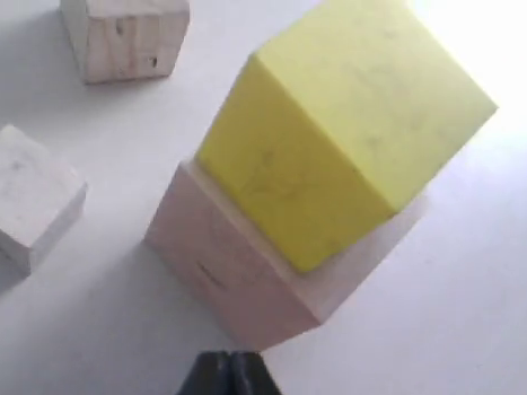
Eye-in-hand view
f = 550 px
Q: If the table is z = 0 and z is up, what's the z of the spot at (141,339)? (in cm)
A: 0.0 cm
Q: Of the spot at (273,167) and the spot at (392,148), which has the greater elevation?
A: the spot at (392,148)
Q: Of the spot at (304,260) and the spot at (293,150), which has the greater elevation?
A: the spot at (293,150)
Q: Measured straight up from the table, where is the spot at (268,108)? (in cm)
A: 13.2 cm
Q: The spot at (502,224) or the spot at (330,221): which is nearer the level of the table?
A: the spot at (502,224)
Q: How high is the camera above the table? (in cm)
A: 25.8 cm
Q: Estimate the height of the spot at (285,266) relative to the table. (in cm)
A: 8.1 cm
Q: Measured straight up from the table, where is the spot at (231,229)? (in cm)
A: 7.7 cm
